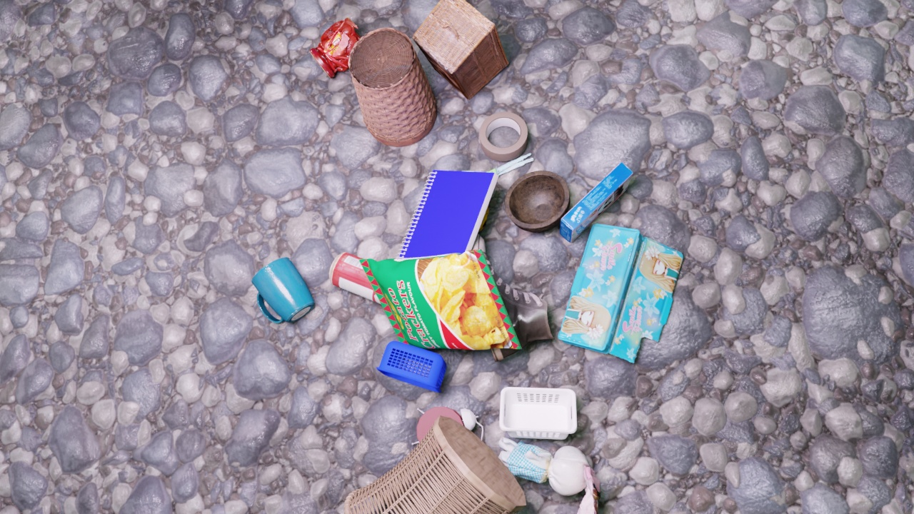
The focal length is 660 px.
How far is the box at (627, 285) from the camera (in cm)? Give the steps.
Opposite edges: (636, 229), (598, 351)
Real size ≈ 22.8 cm
Apparent size = sqrt((636 - 598)^2 + (351 - 229)^2) = 128 px
Distance from the camera = focal length * real size / apparent size = 660 * 22.8 / 128 = 117.6 cm
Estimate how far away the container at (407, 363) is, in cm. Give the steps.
Opposite edges: (382, 356), (444, 376)
Real size ≈ 11.6 cm
Apparent size = sqrt((444 - 382)^2 + (376 - 356)^2) = 65 px
Distance from the camera = focal length * real size / apparent size = 660 * 11.6 / 65 = 117.8 cm
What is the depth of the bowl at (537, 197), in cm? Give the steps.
Opposite edges: (505, 201), (569, 201)
Real size ≈ 12.0 cm
Apparent size = 569 - 505 = 64 px
Distance from the camera = focal length * real size / apparent size = 660 * 12.0 / 64 = 123.8 cm
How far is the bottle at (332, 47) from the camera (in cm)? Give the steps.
Opposite edges: (318, 64), (356, 25)
Real size ≈ 11.0 cm
Apparent size = sqrt((356 - 318)^2 + (64 - 25)^2) = 54 px
Distance from the camera = focal length * real size / apparent size = 660 * 11.0 / 54 = 134.4 cm
